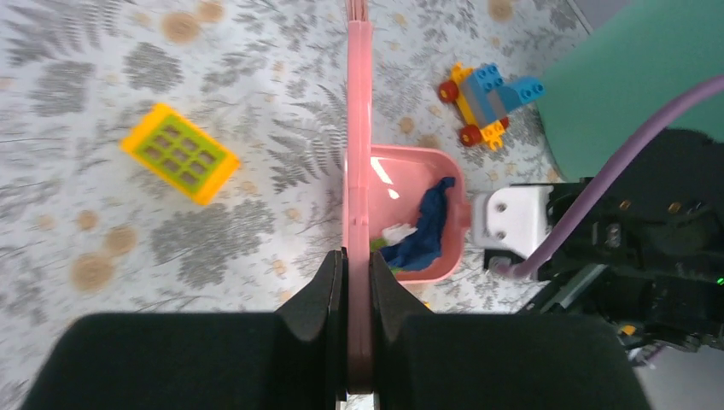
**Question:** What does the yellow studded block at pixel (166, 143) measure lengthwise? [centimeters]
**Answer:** approx. 10.1 cm

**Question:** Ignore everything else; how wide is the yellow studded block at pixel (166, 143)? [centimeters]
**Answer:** approx. 6.4 cm

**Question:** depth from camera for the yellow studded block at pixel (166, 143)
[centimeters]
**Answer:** approx. 37.6 cm

